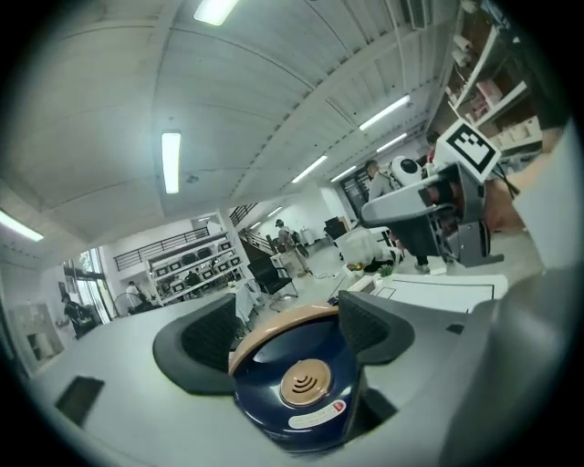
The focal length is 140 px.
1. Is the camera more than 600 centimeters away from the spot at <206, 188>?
no
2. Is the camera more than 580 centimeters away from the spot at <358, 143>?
no
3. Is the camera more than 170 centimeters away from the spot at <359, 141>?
yes
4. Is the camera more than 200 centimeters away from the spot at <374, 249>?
no
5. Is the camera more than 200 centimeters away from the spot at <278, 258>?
yes
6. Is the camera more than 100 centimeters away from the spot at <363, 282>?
no
